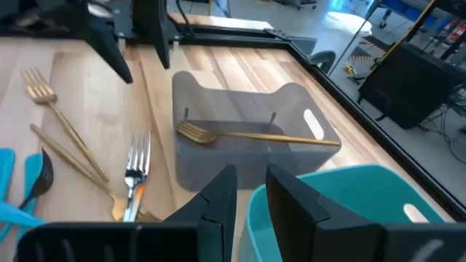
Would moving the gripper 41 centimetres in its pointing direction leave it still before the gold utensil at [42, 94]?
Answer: No.
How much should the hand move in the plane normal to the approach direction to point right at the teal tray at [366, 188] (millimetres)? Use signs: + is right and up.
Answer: (154, -109)
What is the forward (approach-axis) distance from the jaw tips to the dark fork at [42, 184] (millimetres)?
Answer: 109
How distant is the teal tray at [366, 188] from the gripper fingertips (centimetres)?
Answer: 24
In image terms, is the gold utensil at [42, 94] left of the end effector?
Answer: Yes.
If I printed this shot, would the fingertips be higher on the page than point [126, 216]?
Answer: Yes.
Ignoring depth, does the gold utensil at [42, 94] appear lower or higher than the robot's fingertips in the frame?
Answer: Higher.
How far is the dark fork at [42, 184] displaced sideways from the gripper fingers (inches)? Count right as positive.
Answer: -8
